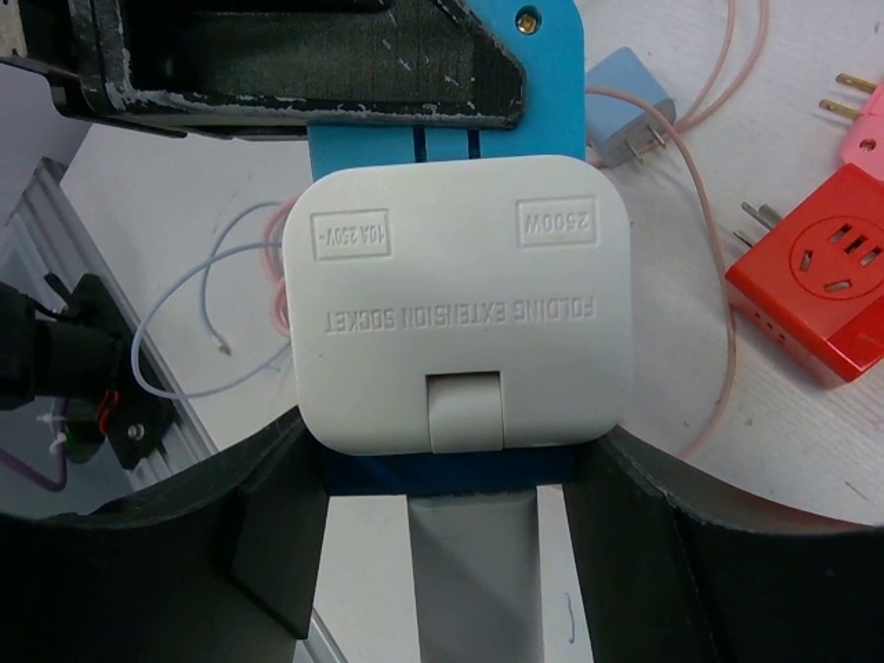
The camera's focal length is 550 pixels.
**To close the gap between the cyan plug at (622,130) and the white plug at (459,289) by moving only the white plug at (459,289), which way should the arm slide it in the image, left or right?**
right

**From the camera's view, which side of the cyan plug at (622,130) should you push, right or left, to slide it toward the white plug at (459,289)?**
right

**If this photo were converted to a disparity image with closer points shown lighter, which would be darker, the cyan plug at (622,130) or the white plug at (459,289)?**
the cyan plug

